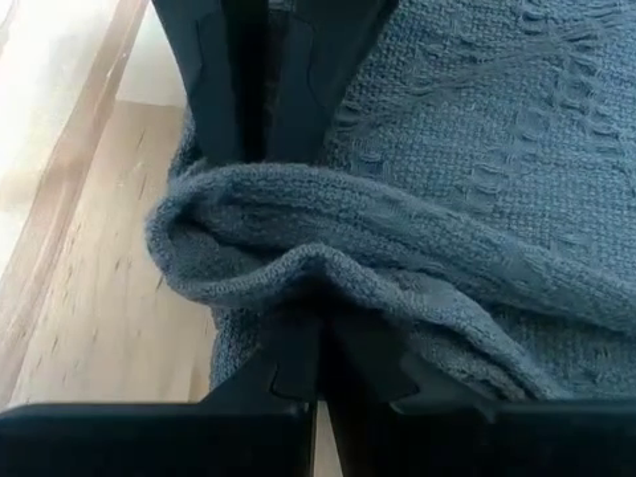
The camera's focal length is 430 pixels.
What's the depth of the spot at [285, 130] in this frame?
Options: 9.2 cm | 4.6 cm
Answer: 9.2 cm
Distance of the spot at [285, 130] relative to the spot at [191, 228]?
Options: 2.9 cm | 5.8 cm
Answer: 2.9 cm
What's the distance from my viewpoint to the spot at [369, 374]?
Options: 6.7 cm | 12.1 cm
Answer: 6.7 cm
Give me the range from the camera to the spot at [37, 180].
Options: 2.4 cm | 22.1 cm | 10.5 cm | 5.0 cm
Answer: 10.5 cm
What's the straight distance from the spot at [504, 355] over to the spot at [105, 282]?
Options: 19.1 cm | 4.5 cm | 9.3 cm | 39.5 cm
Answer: 9.3 cm
